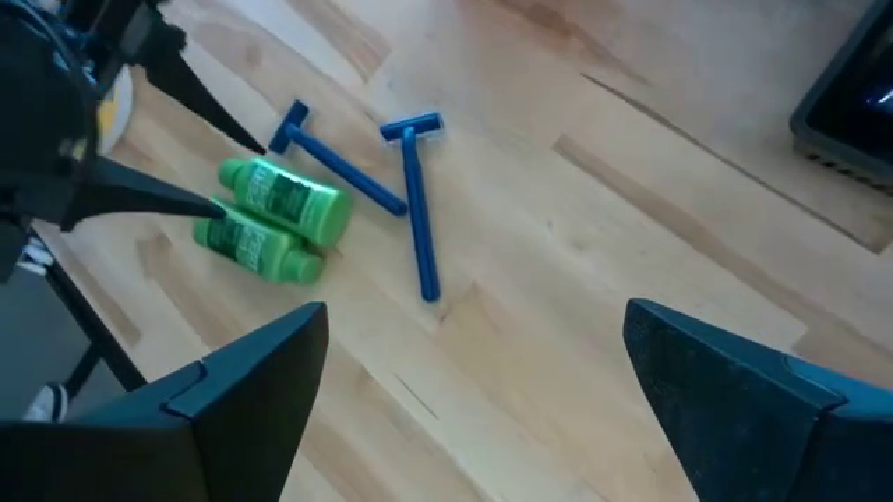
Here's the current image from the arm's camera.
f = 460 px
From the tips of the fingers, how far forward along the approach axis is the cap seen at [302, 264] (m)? That'd be 0.169 metres.
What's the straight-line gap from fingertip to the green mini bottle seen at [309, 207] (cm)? 20.3 centimetres from the fingertips.
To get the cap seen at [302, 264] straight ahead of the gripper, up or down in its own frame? In the gripper's own frame, the vertical direction toward the cap seen at [302, 264] is down.
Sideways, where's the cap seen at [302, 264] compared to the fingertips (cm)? 10.1 centimetres to the left to line up with the cap seen at [302, 264].
